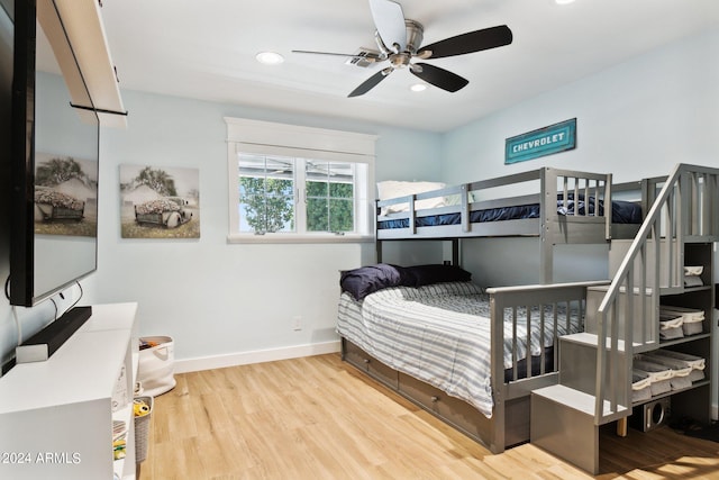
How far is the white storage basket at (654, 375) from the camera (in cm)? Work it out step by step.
Opposite edges: (633, 377), (672, 377)
True size ≈ 20.8 cm
Size in pixels = 672 − 633 = 39 px
Focal length ≈ 400 px
Distance from the camera = focal length × true size / size in pixels = 400 × 20.8 / 39 = 213.3 cm
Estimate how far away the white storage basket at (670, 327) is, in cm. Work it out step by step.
Opposite edges: (669, 314), (669, 340)
True size ≈ 13.6 cm
Size in pixels = 340 − 314 = 26 px
Distance from the camera = focal length × true size / size in pixels = 400 × 13.6 / 26 = 209.2 cm
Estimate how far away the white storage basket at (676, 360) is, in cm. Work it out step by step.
Opposite edges: (644, 355), (704, 371)
True size ≈ 35.1 cm
Size in pixels = √((704 − 644)² + (371 − 355)²) = 62 px
Distance from the camera = focal length × true size / size in pixels = 400 × 35.1 / 62 = 226.5 cm
